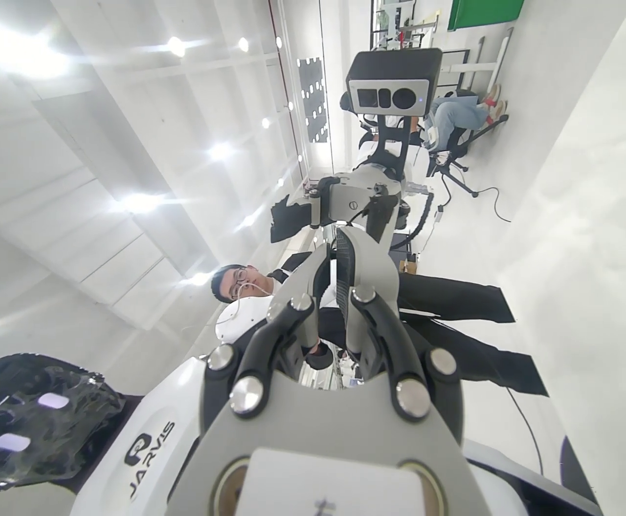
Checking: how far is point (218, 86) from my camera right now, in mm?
3669 millimetres.
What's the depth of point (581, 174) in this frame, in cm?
28.9 centimetres.
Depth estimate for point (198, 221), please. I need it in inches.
137.8 inches.
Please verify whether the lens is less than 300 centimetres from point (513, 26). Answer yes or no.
Yes.
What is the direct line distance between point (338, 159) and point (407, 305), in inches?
225.8 inches.
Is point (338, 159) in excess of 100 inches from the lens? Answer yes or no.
Yes.
